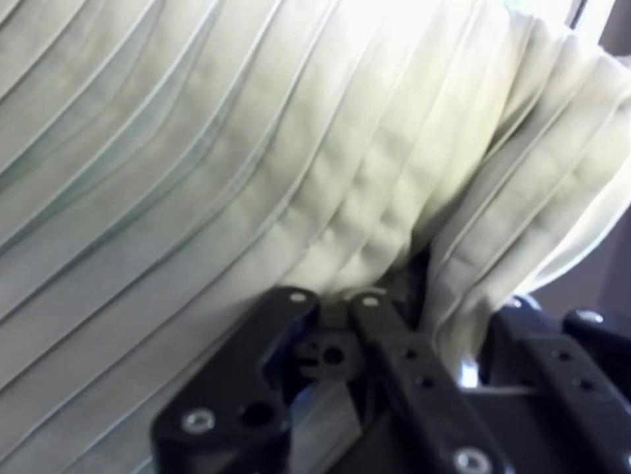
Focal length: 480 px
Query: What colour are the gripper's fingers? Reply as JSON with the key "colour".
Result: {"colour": "black"}
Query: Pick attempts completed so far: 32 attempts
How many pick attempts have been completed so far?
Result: So far, 32 pick attempts have been completed.
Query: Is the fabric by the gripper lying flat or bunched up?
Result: The fabric is bunched up by the gripper.
Query: Which of the two, the pillow at (179, 184) or the spot at pixel (211, 374), is further from the camera?
Result: the pillow at (179, 184)
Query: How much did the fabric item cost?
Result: I can't tell what the fabric item cost from this photo.
